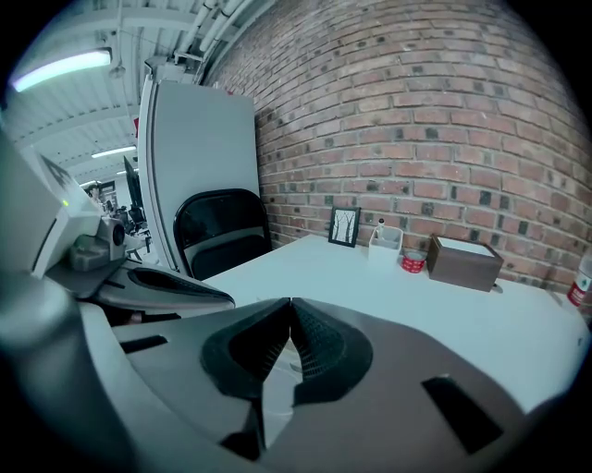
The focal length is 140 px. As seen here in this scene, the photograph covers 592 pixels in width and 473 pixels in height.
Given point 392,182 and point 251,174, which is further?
point 251,174

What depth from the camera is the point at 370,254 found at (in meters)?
0.391

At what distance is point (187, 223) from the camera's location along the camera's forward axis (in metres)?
0.460

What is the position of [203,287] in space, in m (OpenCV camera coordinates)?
(-0.084, 0.052, 0.112)

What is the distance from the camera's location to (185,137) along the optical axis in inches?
16.29

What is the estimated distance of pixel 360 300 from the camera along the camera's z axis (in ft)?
0.868

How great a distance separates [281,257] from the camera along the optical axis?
1.549ft

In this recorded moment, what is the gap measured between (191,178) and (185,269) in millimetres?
373

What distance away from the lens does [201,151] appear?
0.479 m

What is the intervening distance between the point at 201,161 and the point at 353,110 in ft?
2.088

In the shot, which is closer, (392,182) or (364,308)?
(364,308)

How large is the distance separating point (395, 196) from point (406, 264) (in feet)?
0.733

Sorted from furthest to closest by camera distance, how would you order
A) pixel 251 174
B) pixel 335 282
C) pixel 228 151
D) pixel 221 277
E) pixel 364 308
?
1. pixel 251 174
2. pixel 228 151
3. pixel 221 277
4. pixel 335 282
5. pixel 364 308

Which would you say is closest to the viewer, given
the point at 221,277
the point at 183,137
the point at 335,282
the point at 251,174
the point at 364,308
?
the point at 364,308

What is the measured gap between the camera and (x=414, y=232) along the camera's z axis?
38.0cm

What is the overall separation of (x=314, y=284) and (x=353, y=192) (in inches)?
14.30

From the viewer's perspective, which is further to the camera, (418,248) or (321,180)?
(321,180)

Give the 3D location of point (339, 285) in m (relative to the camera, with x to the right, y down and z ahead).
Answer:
(0.109, 0.130, 0.320)

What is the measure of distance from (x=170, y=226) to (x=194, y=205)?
5.26 inches

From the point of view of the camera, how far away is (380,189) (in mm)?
424

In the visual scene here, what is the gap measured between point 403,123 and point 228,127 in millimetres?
717

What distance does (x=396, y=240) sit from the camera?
0.403 metres

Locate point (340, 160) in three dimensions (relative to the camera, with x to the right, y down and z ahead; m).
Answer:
(0.178, -0.276, 0.485)
